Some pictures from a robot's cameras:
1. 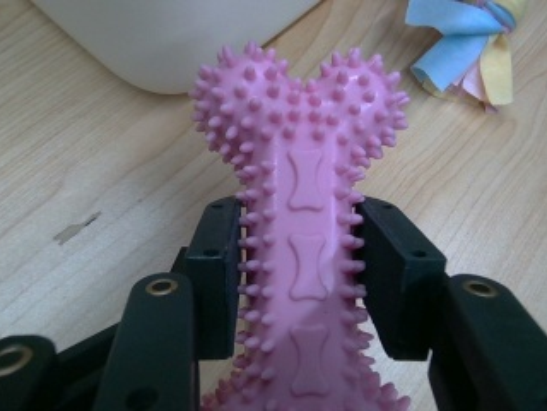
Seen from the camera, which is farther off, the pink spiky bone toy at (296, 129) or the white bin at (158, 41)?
The white bin

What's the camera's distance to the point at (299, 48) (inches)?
7.7 inches

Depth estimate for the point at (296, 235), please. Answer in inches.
2.9 inches

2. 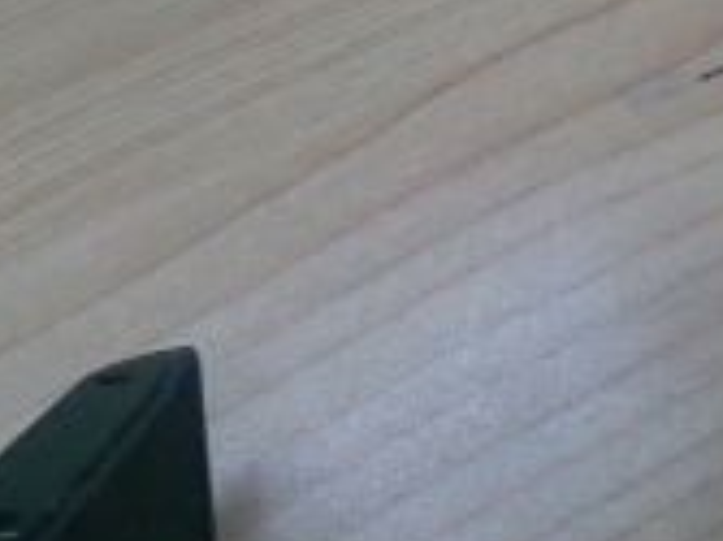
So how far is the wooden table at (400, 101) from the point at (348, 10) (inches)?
0.8 inches

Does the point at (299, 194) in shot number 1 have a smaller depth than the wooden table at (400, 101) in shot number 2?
Yes

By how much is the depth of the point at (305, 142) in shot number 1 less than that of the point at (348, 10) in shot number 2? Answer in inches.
2.9 inches

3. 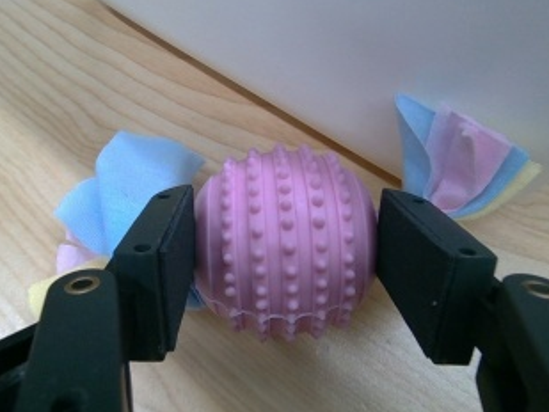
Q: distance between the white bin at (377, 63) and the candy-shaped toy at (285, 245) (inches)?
2.7 inches

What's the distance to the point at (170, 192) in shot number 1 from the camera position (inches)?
6.2 inches

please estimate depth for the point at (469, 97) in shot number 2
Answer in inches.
5.5 inches

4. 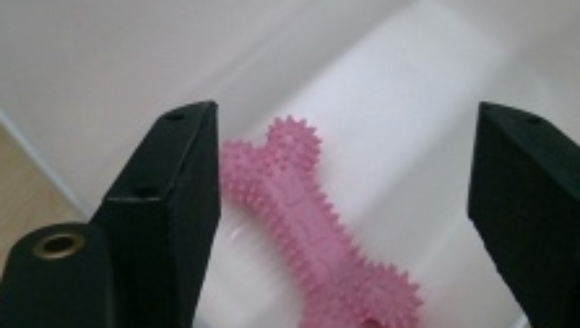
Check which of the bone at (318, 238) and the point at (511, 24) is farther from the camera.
The point at (511, 24)

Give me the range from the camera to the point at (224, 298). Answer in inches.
10.7 inches

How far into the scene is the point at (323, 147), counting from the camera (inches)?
12.0 inches

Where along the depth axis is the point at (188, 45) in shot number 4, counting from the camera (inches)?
11.0 inches

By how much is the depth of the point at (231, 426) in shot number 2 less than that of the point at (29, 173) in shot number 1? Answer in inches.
1.5 inches

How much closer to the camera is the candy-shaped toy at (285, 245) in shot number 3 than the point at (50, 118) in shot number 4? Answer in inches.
5.2 inches

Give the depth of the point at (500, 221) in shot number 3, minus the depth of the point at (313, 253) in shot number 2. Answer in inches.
1.5 inches

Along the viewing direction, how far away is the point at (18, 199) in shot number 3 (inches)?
6.0 inches

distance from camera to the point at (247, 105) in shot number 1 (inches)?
3.2 inches

